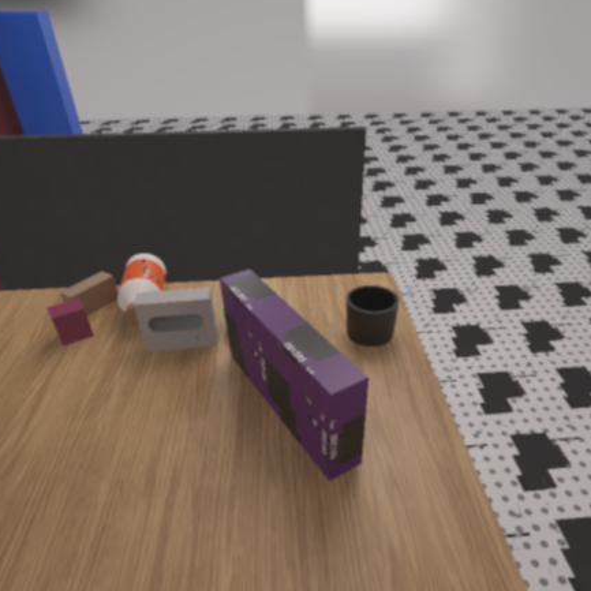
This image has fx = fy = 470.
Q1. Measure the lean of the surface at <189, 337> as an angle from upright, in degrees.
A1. 1

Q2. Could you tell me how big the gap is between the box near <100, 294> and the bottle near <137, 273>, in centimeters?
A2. 1.4

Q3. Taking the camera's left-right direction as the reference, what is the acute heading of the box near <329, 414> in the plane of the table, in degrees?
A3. 60

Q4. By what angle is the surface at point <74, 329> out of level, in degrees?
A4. 90

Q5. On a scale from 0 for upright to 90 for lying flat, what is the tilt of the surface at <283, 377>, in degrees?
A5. 0

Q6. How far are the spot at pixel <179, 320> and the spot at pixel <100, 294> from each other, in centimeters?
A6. 15.4

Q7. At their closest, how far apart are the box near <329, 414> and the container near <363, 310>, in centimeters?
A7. 10.7

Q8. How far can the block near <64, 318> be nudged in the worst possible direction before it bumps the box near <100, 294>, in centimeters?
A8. 1.8

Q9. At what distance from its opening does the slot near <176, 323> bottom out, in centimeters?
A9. 2.6

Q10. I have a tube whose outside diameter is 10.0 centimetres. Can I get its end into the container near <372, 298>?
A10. No

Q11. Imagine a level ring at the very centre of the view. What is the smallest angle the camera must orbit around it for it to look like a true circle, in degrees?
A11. 58

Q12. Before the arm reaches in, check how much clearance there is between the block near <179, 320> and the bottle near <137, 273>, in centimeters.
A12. 1.5

